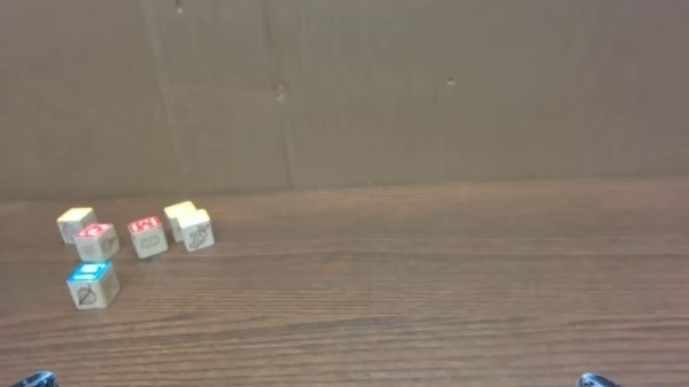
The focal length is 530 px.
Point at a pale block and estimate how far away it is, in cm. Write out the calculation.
Pixel: (97, 242)
Edges: (75, 241), (118, 241)
Span in pixels = 118 - 75 = 43 px
Actual span ≈ 4.2 cm
Depth = focal length × actual span / span in pixels = 530 × 4.2 / 43 = 51.8 cm
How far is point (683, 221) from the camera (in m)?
0.48
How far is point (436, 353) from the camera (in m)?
0.36
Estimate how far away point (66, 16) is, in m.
0.61
